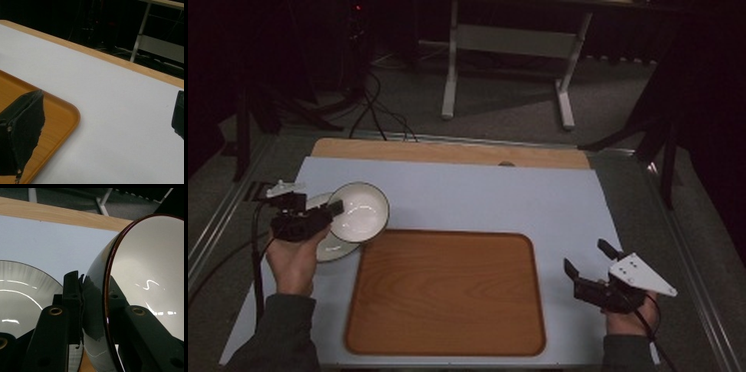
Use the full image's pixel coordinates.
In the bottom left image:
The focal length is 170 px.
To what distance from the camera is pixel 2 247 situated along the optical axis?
254 millimetres

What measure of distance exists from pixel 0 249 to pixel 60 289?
0.124 metres

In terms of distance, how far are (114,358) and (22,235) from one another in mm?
284

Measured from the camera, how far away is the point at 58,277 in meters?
0.266

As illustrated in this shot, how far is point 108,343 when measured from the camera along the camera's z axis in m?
0.067

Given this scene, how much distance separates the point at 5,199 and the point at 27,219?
0.330ft

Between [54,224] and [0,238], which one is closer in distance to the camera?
[0,238]

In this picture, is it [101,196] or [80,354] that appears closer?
[80,354]

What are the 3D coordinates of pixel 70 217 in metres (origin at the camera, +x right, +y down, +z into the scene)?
(-0.054, -0.158, 0.418)

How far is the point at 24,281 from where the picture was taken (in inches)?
8.69

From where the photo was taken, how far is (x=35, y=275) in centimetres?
22.2

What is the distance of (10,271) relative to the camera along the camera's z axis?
21.3 centimetres

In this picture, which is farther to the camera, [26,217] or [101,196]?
[101,196]

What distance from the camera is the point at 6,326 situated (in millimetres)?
188

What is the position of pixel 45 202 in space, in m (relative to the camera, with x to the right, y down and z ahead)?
(-0.417, -0.700, 1.451)

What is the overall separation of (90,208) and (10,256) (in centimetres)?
161.2

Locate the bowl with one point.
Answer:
(168,283)

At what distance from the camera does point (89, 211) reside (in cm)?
166.0
